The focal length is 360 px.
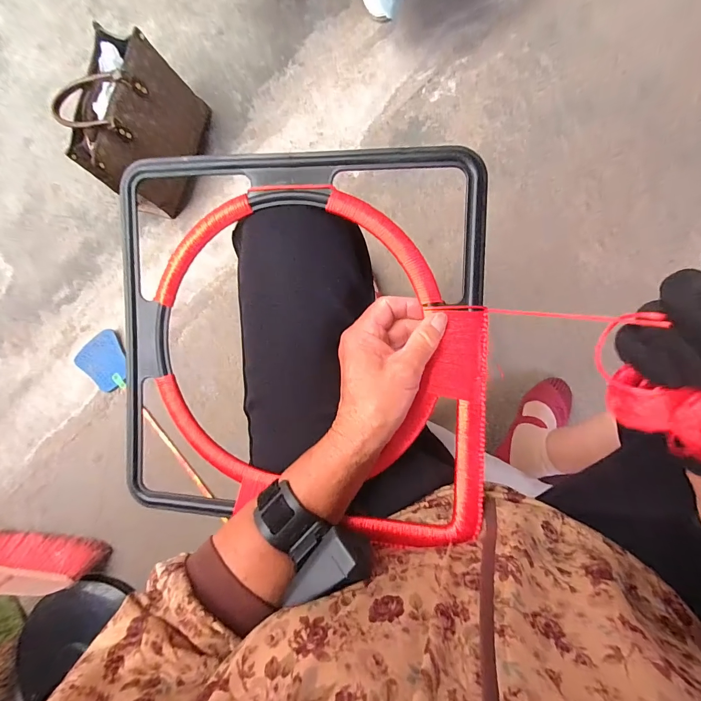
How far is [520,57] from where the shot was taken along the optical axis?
0.800 meters

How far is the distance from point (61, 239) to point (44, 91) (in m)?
0.450

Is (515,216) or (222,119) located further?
(222,119)

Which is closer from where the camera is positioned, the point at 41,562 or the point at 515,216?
the point at 515,216

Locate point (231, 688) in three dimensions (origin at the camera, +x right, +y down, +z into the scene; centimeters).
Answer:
(-5.9, 16.7, 17.7)

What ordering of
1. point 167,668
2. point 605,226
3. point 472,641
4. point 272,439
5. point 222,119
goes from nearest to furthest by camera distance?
point 472,641 → point 167,668 → point 272,439 → point 605,226 → point 222,119

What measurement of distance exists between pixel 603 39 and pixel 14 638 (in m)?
1.961

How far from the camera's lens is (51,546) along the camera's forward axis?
2.978 ft

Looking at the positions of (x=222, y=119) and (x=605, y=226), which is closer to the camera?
(x=605, y=226)

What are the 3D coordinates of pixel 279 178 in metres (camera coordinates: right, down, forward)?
(-0.062, -0.149, 0.312)

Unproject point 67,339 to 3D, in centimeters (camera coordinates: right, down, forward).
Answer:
(-80.2, -3.0, 101.7)

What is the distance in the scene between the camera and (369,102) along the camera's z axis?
856 millimetres

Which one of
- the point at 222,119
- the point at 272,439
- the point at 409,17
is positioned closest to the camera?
the point at 272,439

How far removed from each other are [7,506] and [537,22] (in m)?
1.812

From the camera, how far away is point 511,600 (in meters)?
0.213

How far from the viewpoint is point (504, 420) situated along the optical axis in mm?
777

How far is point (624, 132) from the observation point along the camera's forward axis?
765mm

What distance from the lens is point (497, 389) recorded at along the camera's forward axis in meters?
0.774

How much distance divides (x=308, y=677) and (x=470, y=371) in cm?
22.2

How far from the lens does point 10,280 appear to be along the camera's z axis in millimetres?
1050

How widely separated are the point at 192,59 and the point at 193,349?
0.780 meters

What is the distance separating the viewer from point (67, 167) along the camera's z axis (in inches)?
38.94

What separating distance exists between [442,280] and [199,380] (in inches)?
25.08
